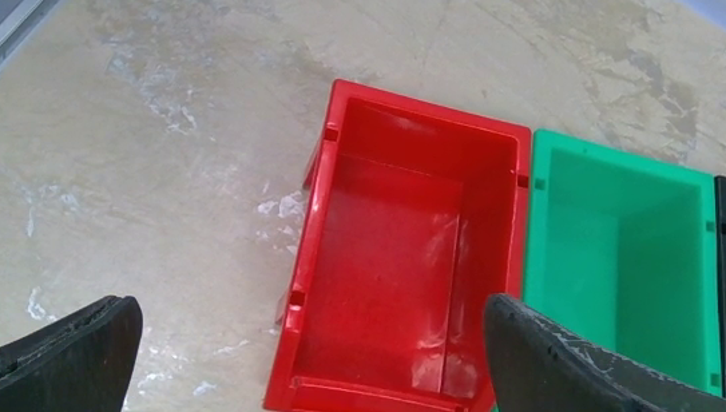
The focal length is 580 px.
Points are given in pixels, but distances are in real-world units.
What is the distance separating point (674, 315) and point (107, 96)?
0.378 metres

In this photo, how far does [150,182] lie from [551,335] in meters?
0.301

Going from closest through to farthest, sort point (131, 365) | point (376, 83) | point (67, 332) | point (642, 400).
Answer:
point (642, 400), point (67, 332), point (131, 365), point (376, 83)

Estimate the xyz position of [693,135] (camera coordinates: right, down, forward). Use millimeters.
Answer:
(263, -56, 467)

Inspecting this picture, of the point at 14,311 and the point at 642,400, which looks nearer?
the point at 642,400

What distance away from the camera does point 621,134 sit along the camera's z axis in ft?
1.480

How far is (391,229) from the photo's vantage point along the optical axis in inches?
15.15

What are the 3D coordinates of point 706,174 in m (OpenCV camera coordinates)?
(0.209, -0.019, 0.357)

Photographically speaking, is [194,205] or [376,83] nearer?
[194,205]

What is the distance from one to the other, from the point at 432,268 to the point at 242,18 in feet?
0.719

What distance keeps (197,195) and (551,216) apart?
245 millimetres

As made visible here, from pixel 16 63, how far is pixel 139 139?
0.306 feet

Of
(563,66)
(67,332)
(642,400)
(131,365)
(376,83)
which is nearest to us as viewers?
(642,400)

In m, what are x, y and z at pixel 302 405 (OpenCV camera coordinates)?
(-0.033, 0.108, 0.308)

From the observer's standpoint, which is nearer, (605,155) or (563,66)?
(605,155)

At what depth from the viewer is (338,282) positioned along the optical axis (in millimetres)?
366

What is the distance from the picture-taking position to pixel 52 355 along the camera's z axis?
0.100m

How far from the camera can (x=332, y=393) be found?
0.305 meters

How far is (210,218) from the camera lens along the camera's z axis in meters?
0.360

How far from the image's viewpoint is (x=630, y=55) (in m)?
0.476

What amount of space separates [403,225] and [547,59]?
186mm

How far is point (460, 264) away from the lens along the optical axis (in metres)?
0.382

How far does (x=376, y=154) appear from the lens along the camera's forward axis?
0.380 metres
